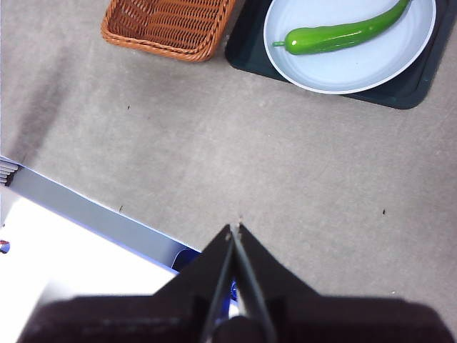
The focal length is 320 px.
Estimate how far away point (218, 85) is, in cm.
46.7
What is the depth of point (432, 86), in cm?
37.6
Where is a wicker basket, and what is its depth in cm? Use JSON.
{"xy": [178, 28], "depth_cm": 50.1}
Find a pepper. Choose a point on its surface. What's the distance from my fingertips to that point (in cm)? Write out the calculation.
Where the fingertips would meet: pixel (233, 232), depth ~ 13.4 cm
Pepper: pixel (302, 41), depth ~ 40.5 cm
Forward = object depth - fingertip depth = 40.5 - 13.4 = 27.1 cm
Right of the fingertips ~ 8.6 cm
Down from the fingertips ~ -18.8 cm
Distance = sqrt(forward**2 + right**2 + down**2) = sqrt(27.1**2 + 8.6**2 + (-18.8)**2) = 34.1 cm
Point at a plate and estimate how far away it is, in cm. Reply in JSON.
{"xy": [359, 68], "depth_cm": 40.5}
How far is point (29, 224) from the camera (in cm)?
51.6
